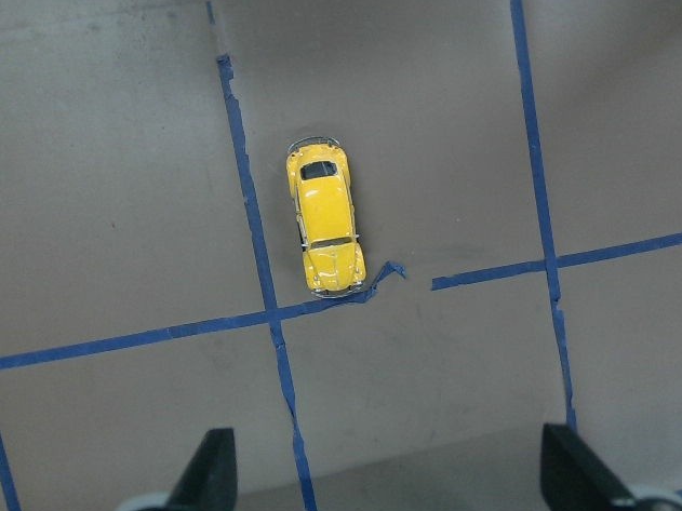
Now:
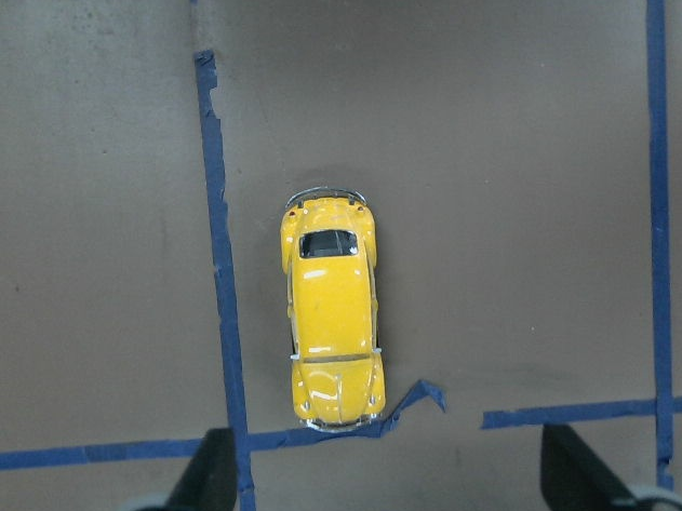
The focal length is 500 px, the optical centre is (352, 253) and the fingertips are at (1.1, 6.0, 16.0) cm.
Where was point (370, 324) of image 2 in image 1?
[351, 219]
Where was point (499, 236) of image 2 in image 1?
[430, 160]
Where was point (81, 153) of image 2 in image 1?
[147, 131]
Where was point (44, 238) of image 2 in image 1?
[128, 189]
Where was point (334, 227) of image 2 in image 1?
[321, 160]
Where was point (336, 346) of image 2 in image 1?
[331, 235]
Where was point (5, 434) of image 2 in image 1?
[113, 324]
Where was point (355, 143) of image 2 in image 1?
[328, 106]
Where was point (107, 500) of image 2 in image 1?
[187, 363]
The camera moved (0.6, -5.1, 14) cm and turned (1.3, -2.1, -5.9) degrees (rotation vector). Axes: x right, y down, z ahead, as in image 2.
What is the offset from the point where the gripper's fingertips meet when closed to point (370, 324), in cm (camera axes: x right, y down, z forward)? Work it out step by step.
Match in image 1: (351, 219)
Lens distortion: small
Corrected for the turn = (351, 219) rotated by (-1.3, 2.1, 5.9) degrees = (372, 231)
Parallax in y = 231 − 324 = -93 px
Pixels from centre = 231 − 253 = -22 px
Depth = (focal length × move down − pixels from centre × move ahead) ÷ parallax = (500 × (-5.1) − (-22) × 14) ÷ (-93) = (-2550 − (-308)) ÷ (-93) = -2242 ÷ (-93) = 24.1 cm
Right of the camera = (x − centre x) × depth ÷ focal length = (370 − 352) × 24.1 ÷ 500 = 0.9 cm
Down from the camera = (y − centre y) × depth ÷ focal length = (324 − 253) × 24.1 ÷ 500 = 3.4 cm
Offset = (right, down, depth) − fingertips = (0.9, 3.4, 24.1) − (1.1, 6.0, 16.0) = (-0.2, -2.6, 8.1) cm
Between the fingers? no
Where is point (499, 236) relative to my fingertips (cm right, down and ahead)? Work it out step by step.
Match in image 1: (430, 160)
Lens distortion: small
Corrected for the turn = (430, 160) rotated by (-1.3, 2.1, 5.9) degrees = (457, 181)
Parallax in y = 181 − 236 = -55 px
Pixels from centre = 181 − 253 = -72 px
Depth = (focal length × move down − pixels from centre × move ahead) ÷ parallax = (500 × (-5.1) − (-72) × 14) ÷ (-55) = (-2550 − (-1008)) ÷ (-55) = -1542 ÷ (-55) = 28.0 cm
Right of the camera = (x − centre x) × depth ÷ focal length = (499 − 352) × 28.0 ÷ 500 = 8.2 cm
Down from the camera = (y − centre y) × depth ÷ focal length = (236 − 253) × 28.0 ÷ 500 = -1.0 cm
Offset = (right, down, depth) − fingertips = (8.2, -1.0, 28.0) − (1.1, 6.0, 16.0) = (7.1, -7.0, 12.0) cm
Between the fingers? no
